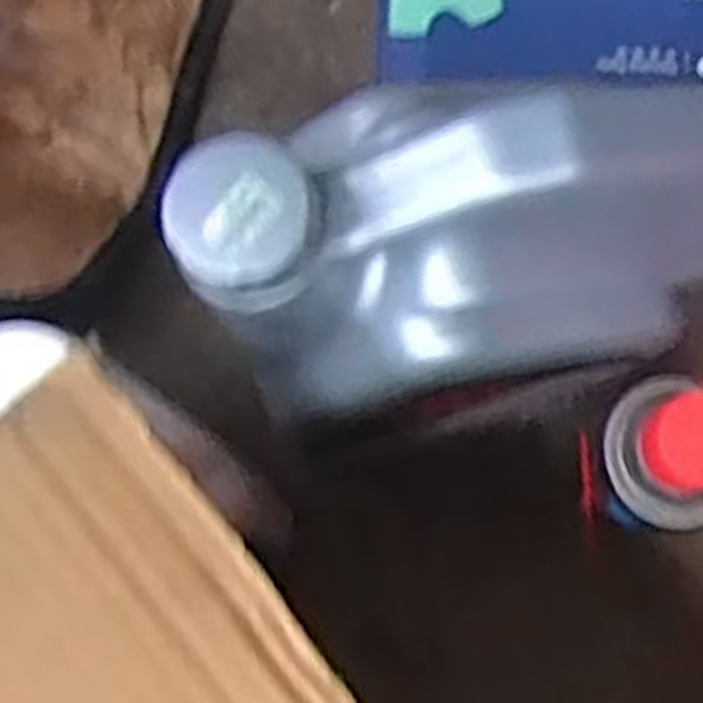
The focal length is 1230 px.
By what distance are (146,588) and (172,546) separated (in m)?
0.01

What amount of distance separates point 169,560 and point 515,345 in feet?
0.46

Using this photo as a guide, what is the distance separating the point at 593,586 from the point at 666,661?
0.05m

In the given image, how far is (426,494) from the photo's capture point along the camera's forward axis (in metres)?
0.63

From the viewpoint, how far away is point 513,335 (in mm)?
414

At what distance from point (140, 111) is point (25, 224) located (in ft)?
0.29

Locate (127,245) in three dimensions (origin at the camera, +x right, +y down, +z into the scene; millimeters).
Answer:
(-117, -57, 658)

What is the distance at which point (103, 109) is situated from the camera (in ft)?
2.23

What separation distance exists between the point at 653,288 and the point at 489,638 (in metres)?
0.25

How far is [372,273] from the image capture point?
407 mm

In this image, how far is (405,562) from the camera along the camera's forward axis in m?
0.62

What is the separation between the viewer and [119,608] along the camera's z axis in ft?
1.10

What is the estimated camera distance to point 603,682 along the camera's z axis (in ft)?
2.03

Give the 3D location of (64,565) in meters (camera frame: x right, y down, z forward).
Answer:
(-0.074, 0.055, 0.339)

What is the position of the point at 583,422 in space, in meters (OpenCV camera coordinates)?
(0.121, 0.037, 0.641)

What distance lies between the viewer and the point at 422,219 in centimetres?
37.6

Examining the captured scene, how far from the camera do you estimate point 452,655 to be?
618 mm
